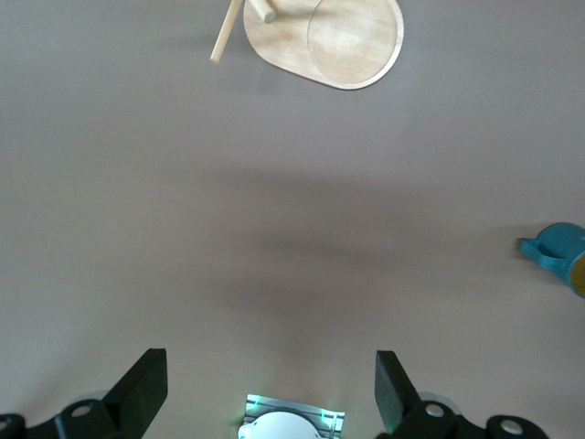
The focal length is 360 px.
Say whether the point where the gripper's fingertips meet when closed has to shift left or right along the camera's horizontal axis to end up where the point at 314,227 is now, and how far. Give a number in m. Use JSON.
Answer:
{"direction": "right", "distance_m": 0.042}

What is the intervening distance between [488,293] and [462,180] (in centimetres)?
19.7

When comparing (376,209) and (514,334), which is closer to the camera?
(376,209)

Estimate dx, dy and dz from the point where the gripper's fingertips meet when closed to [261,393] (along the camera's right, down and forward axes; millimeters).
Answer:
(-56, 277, 538)

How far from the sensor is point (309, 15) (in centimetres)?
47.1

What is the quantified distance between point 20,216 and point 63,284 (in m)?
0.146

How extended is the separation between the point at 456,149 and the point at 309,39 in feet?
0.850

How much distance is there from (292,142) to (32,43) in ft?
1.386

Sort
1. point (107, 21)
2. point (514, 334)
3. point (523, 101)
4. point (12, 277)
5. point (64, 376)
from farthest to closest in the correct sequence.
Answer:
point (64, 376) → point (12, 277) → point (514, 334) → point (107, 21) → point (523, 101)

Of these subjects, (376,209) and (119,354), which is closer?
(376,209)

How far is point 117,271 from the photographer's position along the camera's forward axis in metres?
0.649

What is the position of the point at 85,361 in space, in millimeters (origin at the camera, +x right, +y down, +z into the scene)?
(-438, 289, 732)

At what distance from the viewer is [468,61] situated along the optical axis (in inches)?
18.56

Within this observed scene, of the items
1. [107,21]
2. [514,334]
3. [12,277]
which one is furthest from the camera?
[12,277]

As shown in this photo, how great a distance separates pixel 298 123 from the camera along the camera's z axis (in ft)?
1.721

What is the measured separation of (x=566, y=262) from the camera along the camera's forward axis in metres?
0.468

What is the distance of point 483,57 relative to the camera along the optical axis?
0.468 m

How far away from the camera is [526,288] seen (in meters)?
0.565

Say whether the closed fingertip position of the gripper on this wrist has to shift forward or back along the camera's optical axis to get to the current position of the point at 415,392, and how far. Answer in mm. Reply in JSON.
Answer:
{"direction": "back", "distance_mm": 47}

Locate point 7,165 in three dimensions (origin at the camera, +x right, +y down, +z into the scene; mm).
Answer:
(-495, -100, 604)

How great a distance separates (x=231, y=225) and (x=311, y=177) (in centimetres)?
15.5

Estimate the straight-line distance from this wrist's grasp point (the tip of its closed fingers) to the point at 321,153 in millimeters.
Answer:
410

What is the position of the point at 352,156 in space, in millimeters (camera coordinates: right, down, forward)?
(85, -100, 531)

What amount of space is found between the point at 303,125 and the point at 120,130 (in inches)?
11.51

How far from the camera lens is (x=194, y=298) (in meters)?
0.648

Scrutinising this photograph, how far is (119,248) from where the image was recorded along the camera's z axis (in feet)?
2.073

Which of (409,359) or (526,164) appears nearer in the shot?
(526,164)
